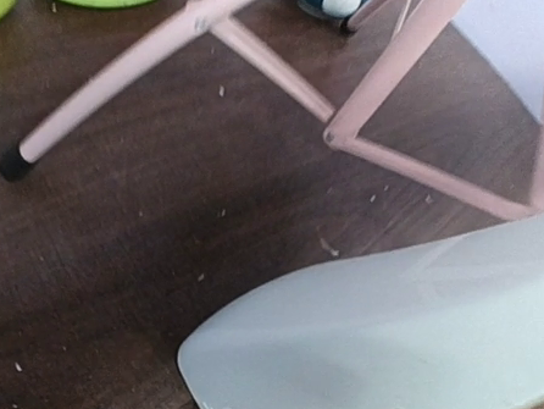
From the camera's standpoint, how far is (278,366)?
13.8 centimetres

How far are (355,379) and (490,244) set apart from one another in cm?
5.4

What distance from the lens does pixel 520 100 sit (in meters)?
0.584

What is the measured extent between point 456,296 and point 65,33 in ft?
1.146

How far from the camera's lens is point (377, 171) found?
13.80 inches

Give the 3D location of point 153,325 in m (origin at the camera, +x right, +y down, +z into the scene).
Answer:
(-0.067, 0.069, 0.220)

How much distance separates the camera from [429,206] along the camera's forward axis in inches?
14.02

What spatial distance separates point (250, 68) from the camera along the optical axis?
0.356m

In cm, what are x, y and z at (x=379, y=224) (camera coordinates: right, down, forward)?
(8.7, 1.5, 32.2)

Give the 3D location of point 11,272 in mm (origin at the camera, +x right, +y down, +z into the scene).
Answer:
(-149, 38, 200)

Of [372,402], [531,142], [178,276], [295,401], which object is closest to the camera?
[372,402]

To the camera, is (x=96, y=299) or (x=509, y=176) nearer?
(x=96, y=299)

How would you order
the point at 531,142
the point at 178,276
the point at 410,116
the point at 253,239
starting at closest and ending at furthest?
the point at 178,276
the point at 253,239
the point at 410,116
the point at 531,142

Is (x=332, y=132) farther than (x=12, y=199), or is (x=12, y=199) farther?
(x=332, y=132)

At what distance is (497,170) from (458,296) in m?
0.425

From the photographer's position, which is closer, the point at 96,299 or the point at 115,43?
the point at 96,299

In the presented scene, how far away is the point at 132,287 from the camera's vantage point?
225 mm

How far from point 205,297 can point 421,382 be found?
166mm

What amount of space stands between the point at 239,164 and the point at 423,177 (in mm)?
131

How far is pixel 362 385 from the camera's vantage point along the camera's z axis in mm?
108

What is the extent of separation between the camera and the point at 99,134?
266mm

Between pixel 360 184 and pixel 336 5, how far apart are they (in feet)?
0.695

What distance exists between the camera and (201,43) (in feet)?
1.151
